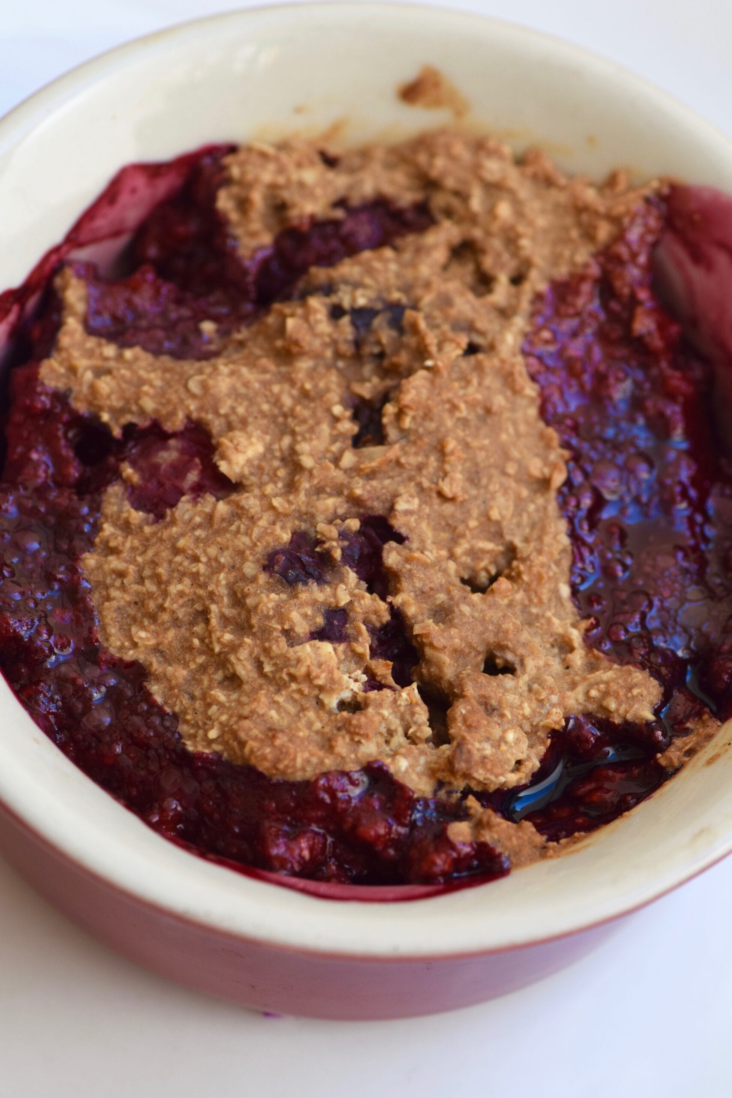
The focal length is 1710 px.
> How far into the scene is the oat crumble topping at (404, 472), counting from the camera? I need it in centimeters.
Around 24.2 cm.
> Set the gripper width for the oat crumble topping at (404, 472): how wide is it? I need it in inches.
Around 3.4 in.
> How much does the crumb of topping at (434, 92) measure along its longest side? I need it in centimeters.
Around 1.1 cm.
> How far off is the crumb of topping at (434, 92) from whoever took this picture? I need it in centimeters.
Around 28.0 cm.
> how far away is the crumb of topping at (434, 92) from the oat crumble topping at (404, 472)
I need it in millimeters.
Around 75 mm.
